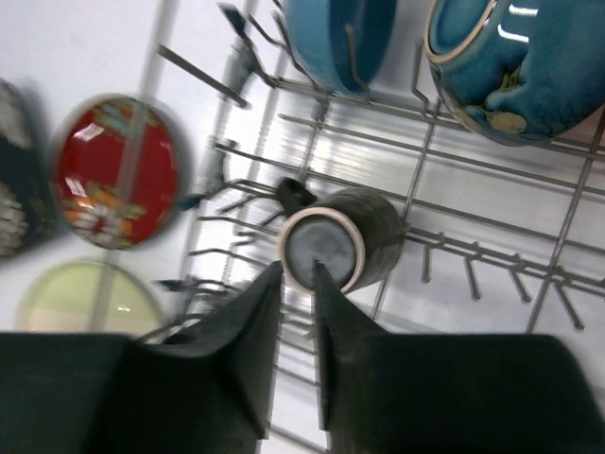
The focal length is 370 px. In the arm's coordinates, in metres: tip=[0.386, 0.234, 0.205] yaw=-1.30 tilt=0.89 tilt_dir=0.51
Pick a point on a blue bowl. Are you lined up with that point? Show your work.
Blue bowl: pixel (336, 38)
Spot straight below the gripper: (325, 258)
Gap right in the image ≈ 0.000 m
Gap up in the image ≈ 0.124 m
Image right, in the arm's axes = (cos(yaw), sin(yaw)) = (cos(-1.30), sin(-1.30)) = (0.267, -0.964)
Image up, in the arm's axes = (-sin(yaw), cos(yaw)) = (0.964, 0.267)
Move = gap right · image right + gap up · image up = 0.000 · (0.267, -0.964) + 0.124 · (0.964, 0.267) = (0.120, 0.033) m
Target = tip + move = (0.386, 0.234) + (0.120, 0.033) = (0.506, 0.267) m
Length of the move = √(0.120² + 0.033²) = 0.124 m
Lined up (within 0.02 m)? 0.124 ≥ 0.02, so no
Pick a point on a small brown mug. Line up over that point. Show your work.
Small brown mug: pixel (346, 248)
Spot straight below the gripper: (325, 258)
Gap right in the image ≈ 0.011 m
Gap up in the image ≈ 0.005 m
Image right, in the arm's axes = (cos(yaw), sin(yaw)) = (cos(-1.30), sin(-1.30)) = (0.267, -0.964)
Image up, in the arm's axes = (-sin(yaw), cos(yaw)) = (0.964, 0.267)
Move = gap right · image right + gap up · image up = 0.011 · (0.267, -0.964) + 0.005 · (0.964, 0.267) = (0.008, -0.009) m
Target = tip + move = (0.386, 0.234) + (0.008, -0.009) = (0.394, 0.225) m
Length of the move = √(0.008² + (-0.009)²) = 0.012 m
Lined up before the move (within 0.02 m)? 0.012 < 0.02, so yes
